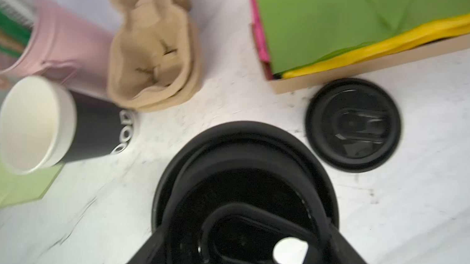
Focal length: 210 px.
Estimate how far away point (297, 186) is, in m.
0.079
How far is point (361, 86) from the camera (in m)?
0.205
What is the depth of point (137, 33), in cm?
24.9
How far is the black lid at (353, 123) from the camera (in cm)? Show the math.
True span ≈ 8.4 cm
Edge pixels: (333, 165), (373, 84)
Span in pixels = √((373 − 333)² + (165 − 84)²) = 90 px
Depth = focal length × true span / span in pixels = 210 × 8.4 / 90 = 19.6 cm
